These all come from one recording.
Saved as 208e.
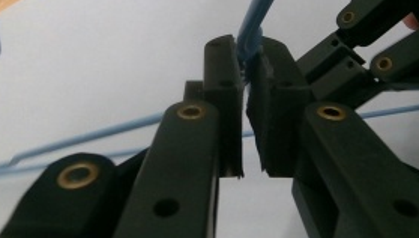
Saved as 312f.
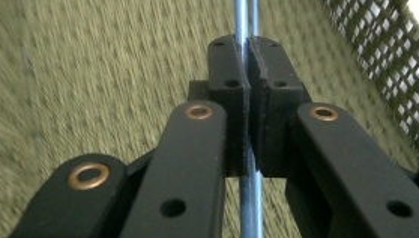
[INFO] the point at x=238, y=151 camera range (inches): 3.7
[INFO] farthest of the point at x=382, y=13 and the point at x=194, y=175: point at x=382, y=13
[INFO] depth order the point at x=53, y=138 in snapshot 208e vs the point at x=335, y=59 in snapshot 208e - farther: point at x=53, y=138 in snapshot 208e
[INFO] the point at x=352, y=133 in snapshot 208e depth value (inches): 2.6
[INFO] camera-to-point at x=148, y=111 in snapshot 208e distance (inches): 10.7
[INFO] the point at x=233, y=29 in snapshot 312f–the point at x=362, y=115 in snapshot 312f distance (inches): 4.8
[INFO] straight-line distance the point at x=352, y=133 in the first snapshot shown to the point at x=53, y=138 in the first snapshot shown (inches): 9.7
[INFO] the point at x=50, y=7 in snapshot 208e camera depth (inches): 13.9
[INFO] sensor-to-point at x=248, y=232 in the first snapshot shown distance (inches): 8.5
